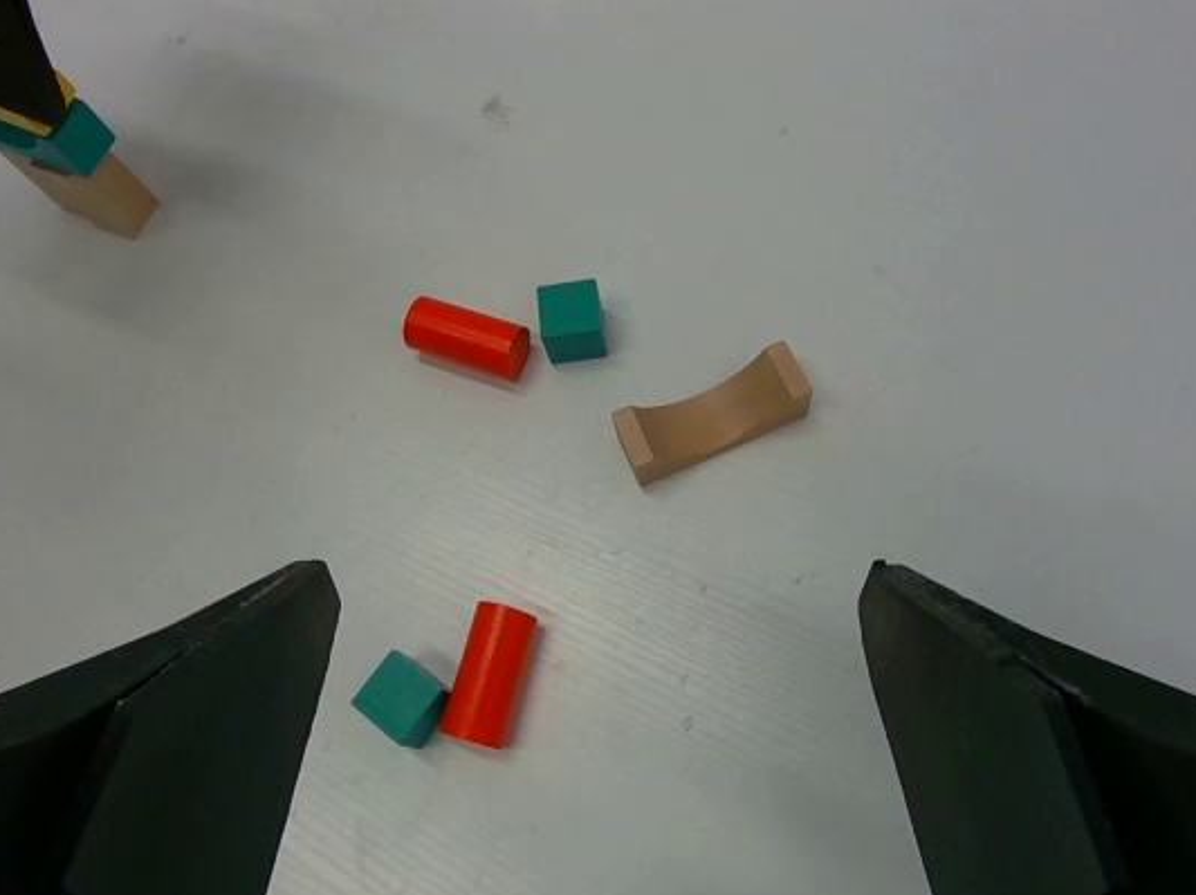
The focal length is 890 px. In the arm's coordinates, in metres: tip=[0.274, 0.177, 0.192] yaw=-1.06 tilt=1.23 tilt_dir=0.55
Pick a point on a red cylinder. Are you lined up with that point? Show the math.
Red cylinder: at (467, 337)
Where the gripper would land if lowered straight down: (659, 704)
Offset right in the picture ≈ -0.072 m
Offset up in the picture ≈ 0.145 m
Picture right, in the arm's axes = (cos(yaw), sin(yaw)) = (cos(-1.06), sin(-1.06)) = (0.489, -0.872)
Picture up, in the arm's axes = (-sin(yaw), cos(yaw)) = (0.872, 0.489)
Move = offset right × picture right + offset up × picture up = -0.072 × (0.489, -0.872) + 0.145 × (0.872, 0.489) = (0.091, 0.134) m
New position = tip + move = (0.274, 0.177) + (0.091, 0.134) = (0.365, 0.311) m
Length of the move = √(0.091² + 0.134²) = 0.162 m
Lined up (within 0.02 m)? 0.162 ≥ 0.02, so no
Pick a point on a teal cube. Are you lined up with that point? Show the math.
Teal cube: at (571, 315)
Where the gripper would land if lowered straight down: (659, 704)
Offset right in the picture ≈ -0.030 m
Offset up in the picture ≈ 0.152 m
Picture right, in the arm's axes = (cos(yaw), sin(yaw)) = (cos(-1.06), sin(-1.06)) = (0.489, -0.872)
Picture up, in the arm's axes = (-sin(yaw), cos(yaw)) = (0.872, 0.489)
Move = offset right × picture right + offset up × picture up = -0.030 × (0.489, -0.872) + 0.152 × (0.872, 0.489) = (0.118, 0.100) m
New position = tip + move = (0.274, 0.177) + (0.118, 0.100) = (0.392, 0.277) m
Length of the move = √(0.118² + 0.100²) = 0.155 m
Lined up (within 0.02 m)? 0.155 ≥ 0.02, so no
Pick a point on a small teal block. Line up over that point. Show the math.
Small teal block: at (402, 698)
Where the gripper would land if lowered straight down: (659, 704)
Offset right in the picture ≈ -0.090 m
Offset up in the picture ≈ 0.001 m
Picture right, in the arm's axes = (cos(yaw), sin(yaw)) = (cos(-1.06), sin(-1.06)) = (0.489, -0.872)
Picture up, in the arm's axes = (-sin(yaw), cos(yaw)) = (0.872, 0.489)
Move = offset right × picture right + offset up × picture up = -0.090 × (0.489, -0.872) + 0.001 × (0.872, 0.489) = (-0.043, 0.079) m
New position = tip + move = (0.274, 0.177) + (-0.043, 0.079) = (0.231, 0.256) m
Length of the move = √((-0.043)² + 0.079²) = 0.090 m
Lined up before moving (within 0.02 m)? 0.090 ≥ 0.02, so no
